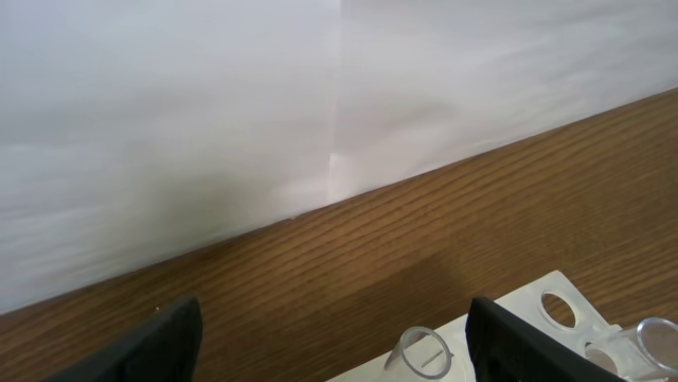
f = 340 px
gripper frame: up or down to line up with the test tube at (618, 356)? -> down
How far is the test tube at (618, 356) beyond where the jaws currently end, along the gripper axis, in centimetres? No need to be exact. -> approximately 3 cm
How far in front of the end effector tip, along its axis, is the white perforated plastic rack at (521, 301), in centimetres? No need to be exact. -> approximately 5 cm
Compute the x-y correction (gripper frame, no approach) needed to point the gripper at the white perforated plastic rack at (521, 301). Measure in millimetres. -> 81 mm right / 35 mm down
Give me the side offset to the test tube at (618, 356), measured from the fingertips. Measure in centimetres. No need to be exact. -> 11 cm right
